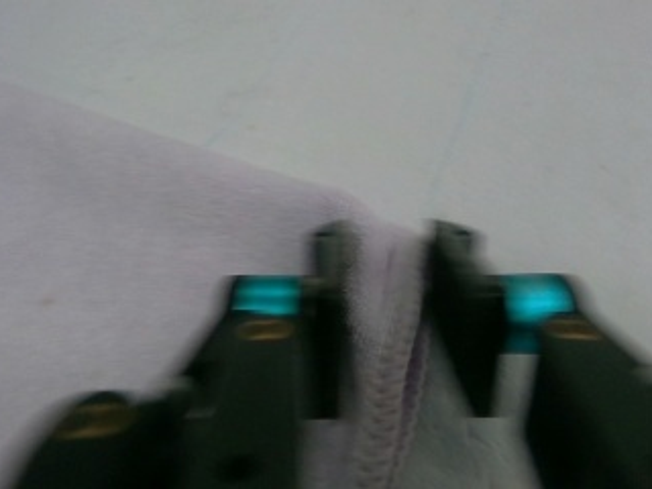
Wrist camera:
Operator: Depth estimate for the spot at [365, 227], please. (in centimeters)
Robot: 10.4 cm
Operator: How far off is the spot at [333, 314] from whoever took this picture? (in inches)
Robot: 3.0 in
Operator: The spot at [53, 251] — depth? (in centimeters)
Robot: 12.8 cm
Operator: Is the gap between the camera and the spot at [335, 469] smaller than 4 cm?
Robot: Nope
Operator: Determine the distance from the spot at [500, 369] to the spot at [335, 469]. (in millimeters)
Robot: 34 mm
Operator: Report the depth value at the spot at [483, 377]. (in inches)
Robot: 2.9 in
